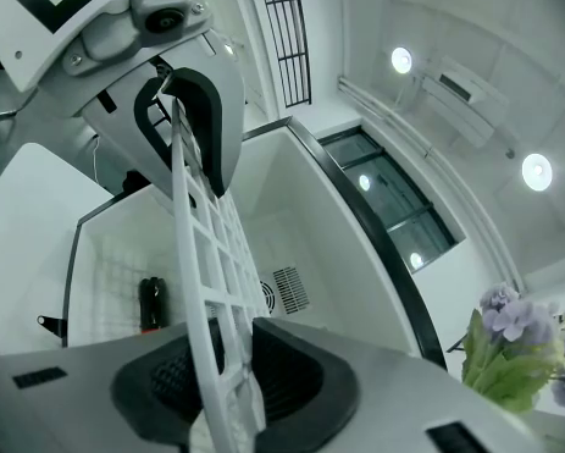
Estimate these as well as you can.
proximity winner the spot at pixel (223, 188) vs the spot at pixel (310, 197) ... The spot at pixel (223, 188).
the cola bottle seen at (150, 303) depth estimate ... 0.303 m.
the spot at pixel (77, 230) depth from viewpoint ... 0.215 m.
